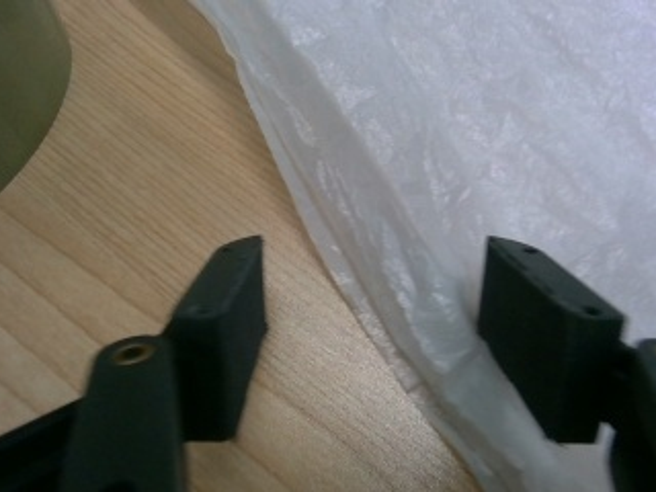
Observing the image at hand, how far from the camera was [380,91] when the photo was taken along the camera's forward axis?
14.6 cm

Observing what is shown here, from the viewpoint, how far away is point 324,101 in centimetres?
14.4

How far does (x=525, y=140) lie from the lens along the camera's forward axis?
0.451ft

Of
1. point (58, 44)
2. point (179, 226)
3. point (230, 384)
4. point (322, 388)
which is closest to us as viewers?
point (230, 384)

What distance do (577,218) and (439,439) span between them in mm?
73

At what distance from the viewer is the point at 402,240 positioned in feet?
0.394

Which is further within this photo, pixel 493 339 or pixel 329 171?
pixel 329 171

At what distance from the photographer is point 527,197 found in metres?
0.127

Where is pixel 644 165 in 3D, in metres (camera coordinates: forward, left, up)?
(0.133, -0.096, 0.025)

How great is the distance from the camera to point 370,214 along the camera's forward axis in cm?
12.4

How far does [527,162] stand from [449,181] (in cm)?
2.6

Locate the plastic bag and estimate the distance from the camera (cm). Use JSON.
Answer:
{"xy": [538, 154], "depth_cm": 13.5}

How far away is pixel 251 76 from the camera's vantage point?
151 mm

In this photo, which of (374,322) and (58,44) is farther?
(58,44)

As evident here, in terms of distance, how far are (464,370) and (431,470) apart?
0.023 meters

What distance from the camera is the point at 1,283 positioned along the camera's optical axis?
0.115 m

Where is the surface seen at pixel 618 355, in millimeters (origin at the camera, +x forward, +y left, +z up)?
(67, -44, -17)

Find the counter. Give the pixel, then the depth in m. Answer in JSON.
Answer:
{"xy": [158, 236], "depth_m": 0.122}

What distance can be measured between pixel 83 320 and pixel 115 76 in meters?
0.088
